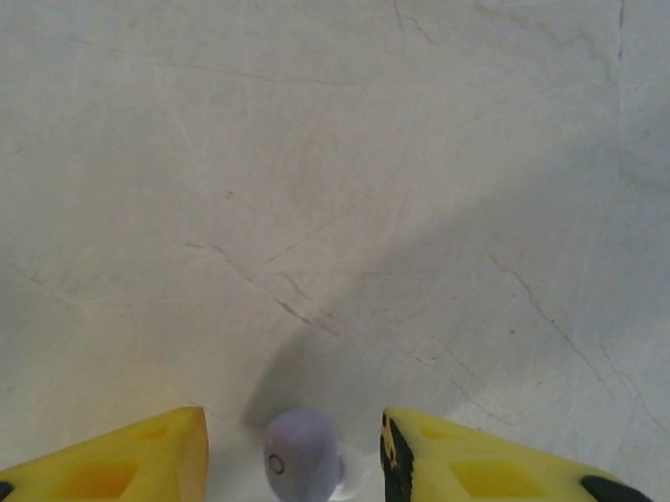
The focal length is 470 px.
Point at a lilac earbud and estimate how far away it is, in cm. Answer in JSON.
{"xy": [301, 460], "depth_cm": 9.4}
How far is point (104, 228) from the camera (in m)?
0.084
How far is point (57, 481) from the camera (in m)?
0.065
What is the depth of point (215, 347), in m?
0.096
